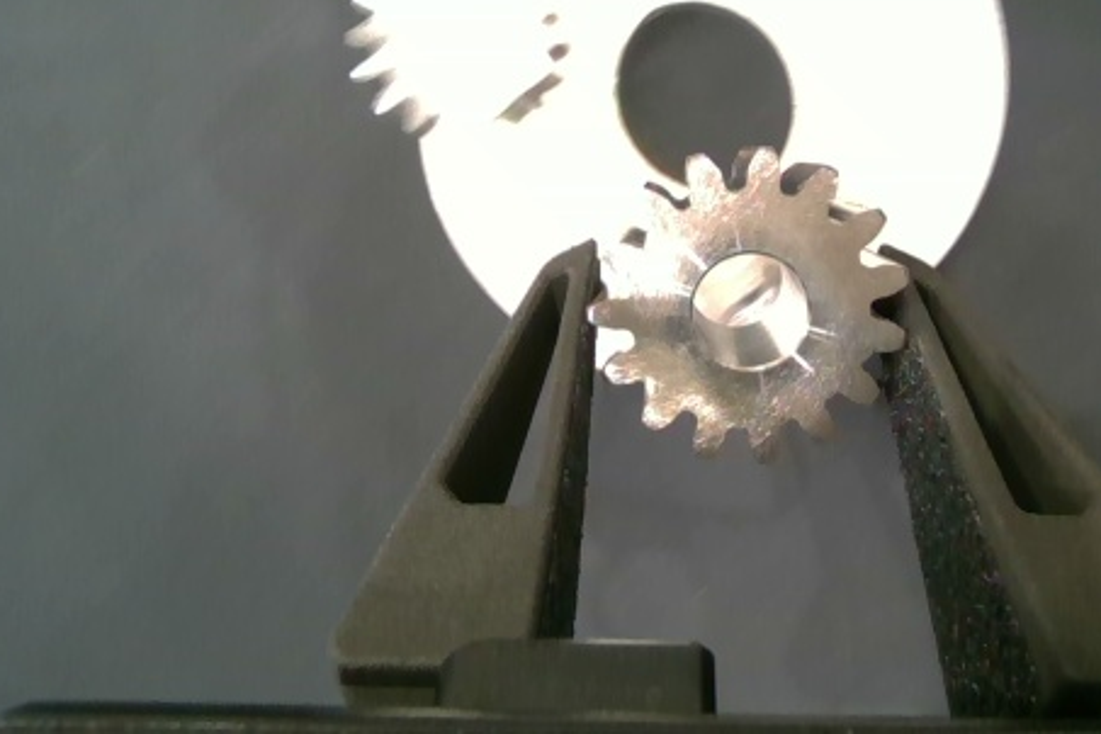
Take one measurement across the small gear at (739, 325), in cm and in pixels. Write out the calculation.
Actual size ≈ 3.6 cm
Edge pixels: (695, 414), (818, 168)
Size in pixels = √((818 - 695)² + (414 - 168)²) = 275 px
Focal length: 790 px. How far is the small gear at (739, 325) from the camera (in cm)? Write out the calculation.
Distance = focal length × actual size / size in pixels = 790 × 3.6 / 275 = 10.3 cm
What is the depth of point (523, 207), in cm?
20.2
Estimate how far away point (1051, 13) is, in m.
0.191
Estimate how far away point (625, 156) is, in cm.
19.9
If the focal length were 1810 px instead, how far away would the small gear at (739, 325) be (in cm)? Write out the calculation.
Distance = focal length × actual size / size in pixels = 1810 × 3.6 / 275 = 23.7 cm
